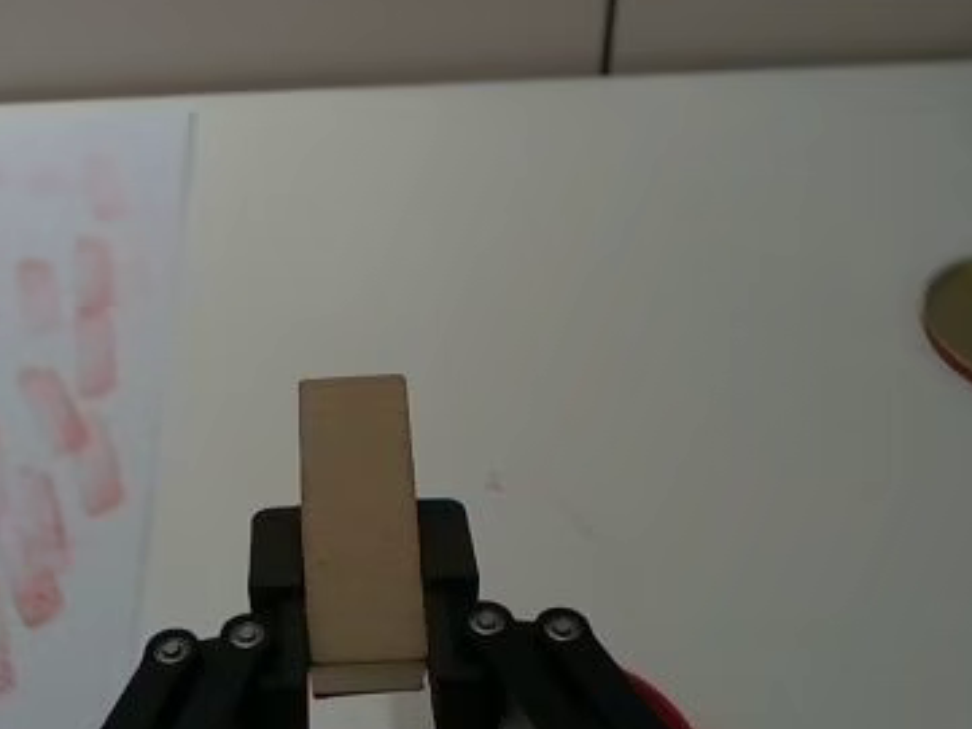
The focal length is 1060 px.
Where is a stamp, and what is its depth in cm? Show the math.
Position in the image: (359, 520)
Edge pixels: (350, 376), (370, 690)
Apparent size = √((370 - 350)² + (690 - 376)²) = 315 px
Physical size ≈ 4.9 cm
Distance from the camera = focal length · physical size / apparent size = 1060 · 4.9 / 315 = 16.5 cm
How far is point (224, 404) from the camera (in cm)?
34.8
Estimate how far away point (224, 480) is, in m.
0.326
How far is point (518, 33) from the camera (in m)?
0.462
